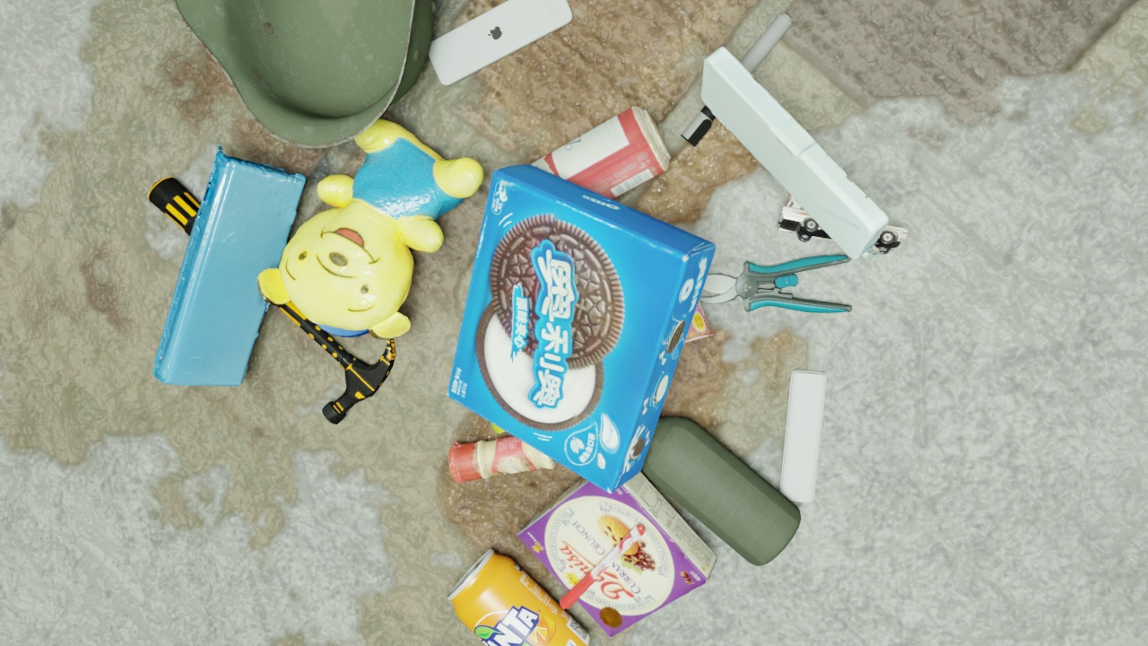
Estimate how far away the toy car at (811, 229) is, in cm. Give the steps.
Edges: (779, 214), (899, 246)
Physical size parallel to the image plane ≈ 11.4 cm
Apparent size = √((899 − 779)² + (246 − 214)²) = 124 px
Focal length ≈ 820 px
Distance = focal length × physical size ÷ apparent size = 820 × 11.4 ÷ 124 = 75.4 cm
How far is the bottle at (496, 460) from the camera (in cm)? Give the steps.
Edges: (449, 472), (550, 457)
Physical size parallel to the image plane ≈ 10.4 cm
Apparent size = √((550 − 449)² + (472 − 457)²) = 102 px
Distance = focal length × physical size ÷ apparent size = 820 × 10.4 ÷ 102 = 83.6 cm
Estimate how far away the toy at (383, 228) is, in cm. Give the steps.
Edges: (416, 136), (321, 328)
Physical size parallel to the image plane ≈ 20.8 cm
Apparent size = √((416 − 321)² + (328 − 136)²) = 214 px
Distance = focal length × physical size ÷ apparent size = 820 × 20.8 ÷ 214 = 79.7 cm
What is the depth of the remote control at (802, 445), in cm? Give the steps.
Edges: (809, 371), (797, 503)
Physical size parallel to the image plane ≈ 12.9 cm
Apparent size = √((809 − 797)² + (503 − 371)²) = 133 px
Distance = focal length × physical size ÷ apparent size = 820 × 12.9 ÷ 133 = 79.5 cm
